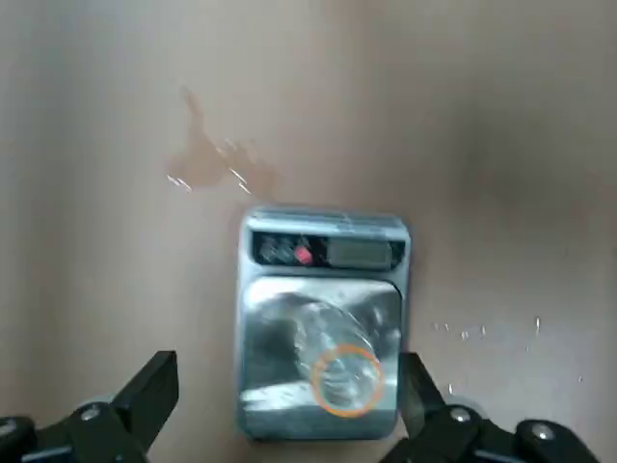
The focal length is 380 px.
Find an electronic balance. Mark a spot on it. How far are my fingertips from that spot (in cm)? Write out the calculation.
Where the fingertips would meet: at (290, 358), depth ≈ 15.6 cm
Electronic balance: at (328, 253), depth ≈ 33.7 cm
Ahead = object depth - fingertip depth = 33.7 - 15.6 = 18.1 cm
Right of the fingertips ≈ 2.4 cm
Down from the fingertips ≈ -3.6 cm
Total distance = √(ahead² + right² + down²) = √(18.1² + 2.4² + (-3.6)²) = 18.6 cm
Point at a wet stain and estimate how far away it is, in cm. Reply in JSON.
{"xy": [207, 159], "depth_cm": 35.1}
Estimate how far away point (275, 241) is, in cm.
33.3
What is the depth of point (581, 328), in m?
0.383
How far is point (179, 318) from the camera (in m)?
0.353
